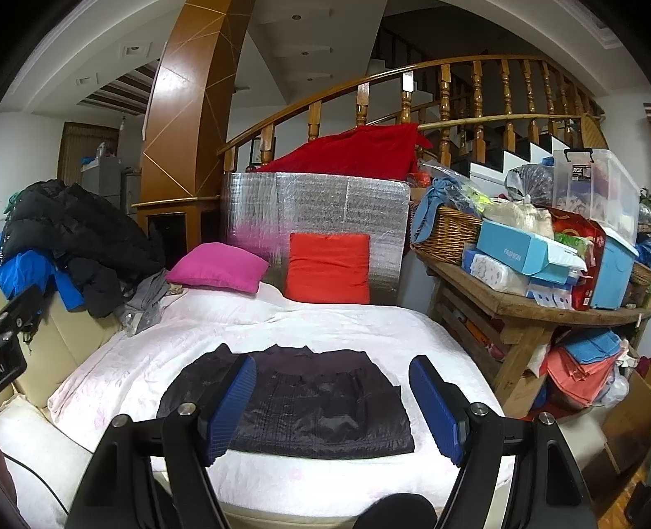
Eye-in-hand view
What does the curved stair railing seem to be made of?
It seems to be made of varnished wood.
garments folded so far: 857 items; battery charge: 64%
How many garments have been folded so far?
857 items
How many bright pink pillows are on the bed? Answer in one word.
One
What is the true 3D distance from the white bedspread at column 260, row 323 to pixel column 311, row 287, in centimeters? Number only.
34.4
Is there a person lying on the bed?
No, nobody is lying on the bed.
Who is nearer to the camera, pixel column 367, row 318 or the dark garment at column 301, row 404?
dark garment at column 301, row 404
